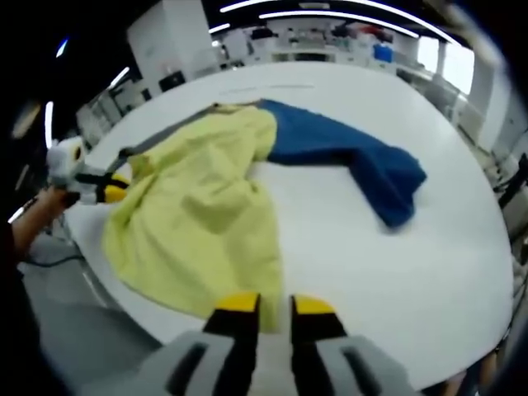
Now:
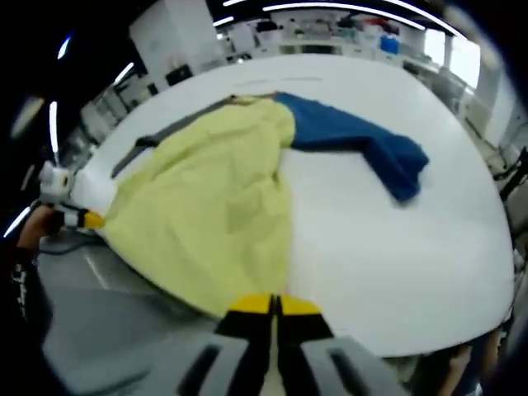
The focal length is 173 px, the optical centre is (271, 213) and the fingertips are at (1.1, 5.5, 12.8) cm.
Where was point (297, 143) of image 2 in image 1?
[275, 154]
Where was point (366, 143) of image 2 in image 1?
[354, 156]
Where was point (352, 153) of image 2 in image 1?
[337, 167]
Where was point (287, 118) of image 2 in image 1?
[269, 127]
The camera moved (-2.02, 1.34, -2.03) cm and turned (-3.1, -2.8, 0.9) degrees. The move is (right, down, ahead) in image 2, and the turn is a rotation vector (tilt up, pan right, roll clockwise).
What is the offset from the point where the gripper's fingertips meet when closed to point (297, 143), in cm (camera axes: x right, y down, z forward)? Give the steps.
Match in image 1: (275, 154)
Lens distortion: too large to triangulate
Depth by eye ≈ 22.0 cm
Right of the camera ≈ 3.5 cm
Down from the camera ≈ -9.6 cm
From the fingertips = (right, down, depth) - fingertips = (3.5, -9.6, 22.0) - (1.1, 5.5, 12.8) = (2.4, -15.1, 9.2) cm
If I closed now, would that point be between the fingertips? no
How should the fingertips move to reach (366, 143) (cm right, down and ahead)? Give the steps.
Match in image 1: (354, 156)
Lens distortion: too large to triangulate
Depth by eye ≈ 18.7 cm
Right of the camera ≈ 12.3 cm
Down from the camera ≈ -9.1 cm
From the fingertips = (right, down, depth) - fingertips = (12.3, -9.1, 18.7) - (1.1, 5.5, 12.8) = (11.2, -14.6, 5.9) cm
If I closed now, would that point be between the fingertips? no
